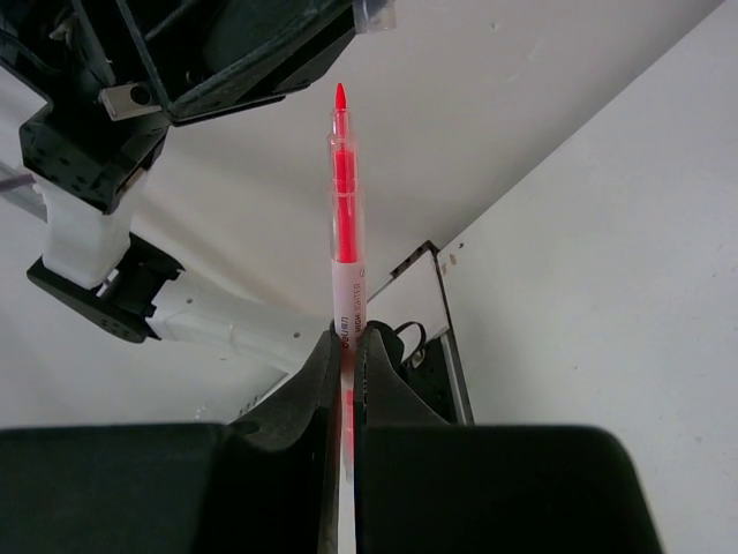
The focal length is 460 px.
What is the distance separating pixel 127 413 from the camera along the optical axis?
975 mm

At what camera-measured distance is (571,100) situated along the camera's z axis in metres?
0.618

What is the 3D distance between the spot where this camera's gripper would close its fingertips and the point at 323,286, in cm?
66.3

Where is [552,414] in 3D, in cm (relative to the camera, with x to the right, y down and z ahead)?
(15.6, 11.6, 39.0)

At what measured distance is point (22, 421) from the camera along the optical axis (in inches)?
38.58

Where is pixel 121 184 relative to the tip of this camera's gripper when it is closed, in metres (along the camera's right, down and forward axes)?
(-0.154, -0.080, 0.139)

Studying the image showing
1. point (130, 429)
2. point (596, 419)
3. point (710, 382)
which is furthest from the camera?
point (596, 419)

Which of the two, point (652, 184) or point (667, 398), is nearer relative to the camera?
point (667, 398)

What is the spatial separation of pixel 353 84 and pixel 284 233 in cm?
25.8

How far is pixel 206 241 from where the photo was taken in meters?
0.754

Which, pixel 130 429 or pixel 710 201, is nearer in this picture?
pixel 130 429

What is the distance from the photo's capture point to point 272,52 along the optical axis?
0.123m

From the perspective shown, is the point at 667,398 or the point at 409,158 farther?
the point at 409,158

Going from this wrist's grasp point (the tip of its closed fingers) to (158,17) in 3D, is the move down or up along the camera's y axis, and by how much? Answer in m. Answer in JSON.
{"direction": "up", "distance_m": 0.100}

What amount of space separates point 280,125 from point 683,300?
52.4 centimetres

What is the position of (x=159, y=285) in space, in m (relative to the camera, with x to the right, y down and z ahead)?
(-0.217, 0.006, 0.464)

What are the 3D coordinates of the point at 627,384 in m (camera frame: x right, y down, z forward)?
(0.200, 0.082, 0.353)

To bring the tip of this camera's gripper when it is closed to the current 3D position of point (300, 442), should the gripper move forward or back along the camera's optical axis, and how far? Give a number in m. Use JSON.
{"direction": "back", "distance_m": 0.088}

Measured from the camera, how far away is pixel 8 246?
71.4 cm

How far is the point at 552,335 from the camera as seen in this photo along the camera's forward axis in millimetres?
440

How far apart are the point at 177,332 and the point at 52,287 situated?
0.115 meters

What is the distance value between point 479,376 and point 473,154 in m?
0.339

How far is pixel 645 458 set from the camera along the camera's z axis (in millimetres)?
313

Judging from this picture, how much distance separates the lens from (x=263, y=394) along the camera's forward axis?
0.953 m

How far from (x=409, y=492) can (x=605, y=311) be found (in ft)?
1.413

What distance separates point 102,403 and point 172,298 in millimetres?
659

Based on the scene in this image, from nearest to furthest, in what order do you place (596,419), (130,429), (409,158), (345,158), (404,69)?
(130,429) < (345,158) < (596,419) < (404,69) < (409,158)
